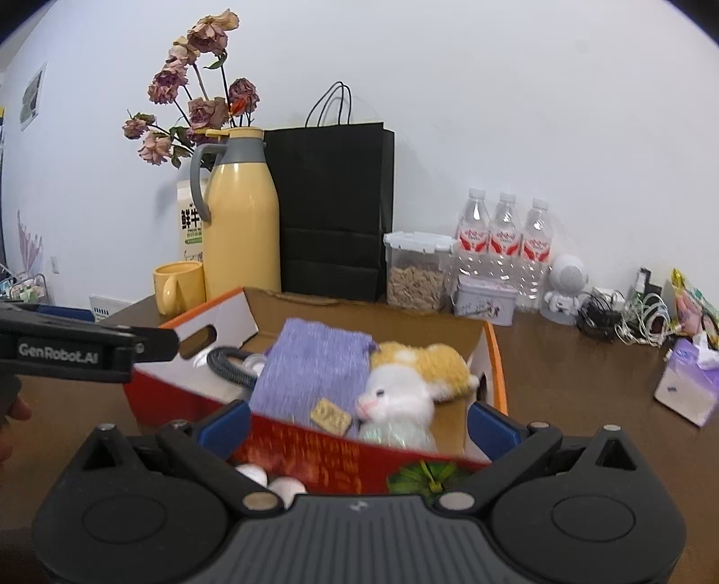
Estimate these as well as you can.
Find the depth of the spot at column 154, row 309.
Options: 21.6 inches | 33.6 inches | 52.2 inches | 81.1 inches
21.6 inches
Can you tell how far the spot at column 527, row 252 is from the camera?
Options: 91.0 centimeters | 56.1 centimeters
56.1 centimeters
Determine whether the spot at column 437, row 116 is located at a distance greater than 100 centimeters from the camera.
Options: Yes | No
No
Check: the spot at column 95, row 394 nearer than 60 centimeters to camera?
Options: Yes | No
Yes
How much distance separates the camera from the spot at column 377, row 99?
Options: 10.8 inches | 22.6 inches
22.6 inches
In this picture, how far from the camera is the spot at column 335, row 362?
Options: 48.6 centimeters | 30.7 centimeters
30.7 centimeters
